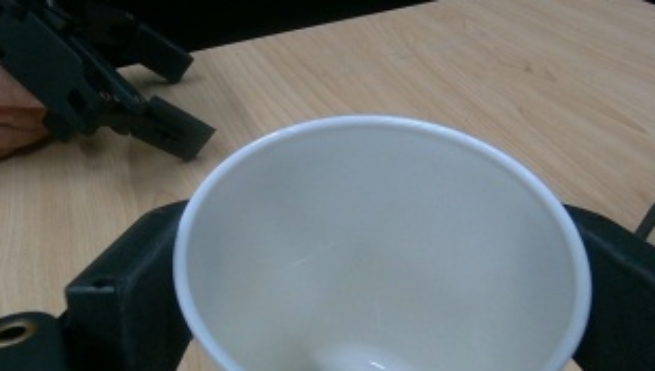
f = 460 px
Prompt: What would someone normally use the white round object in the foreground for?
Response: It is normally used for holding drinks or other contents.

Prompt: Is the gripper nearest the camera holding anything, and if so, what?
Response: Yes, it has a white cup between its dark jaws.

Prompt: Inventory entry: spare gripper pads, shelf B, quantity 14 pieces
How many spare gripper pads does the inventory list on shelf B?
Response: The inventory lists 14 pieces.

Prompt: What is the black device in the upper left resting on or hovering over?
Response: A light wood-grain tabletop

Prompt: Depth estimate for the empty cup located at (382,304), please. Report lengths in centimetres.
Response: 14.0

